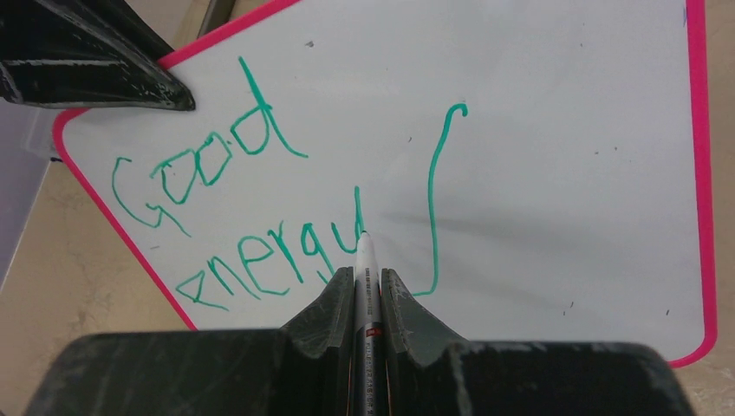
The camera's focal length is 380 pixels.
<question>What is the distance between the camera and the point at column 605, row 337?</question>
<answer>226 mm</answer>
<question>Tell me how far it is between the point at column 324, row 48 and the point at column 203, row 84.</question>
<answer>71 mm</answer>
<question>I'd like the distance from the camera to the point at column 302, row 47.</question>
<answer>181 mm</answer>
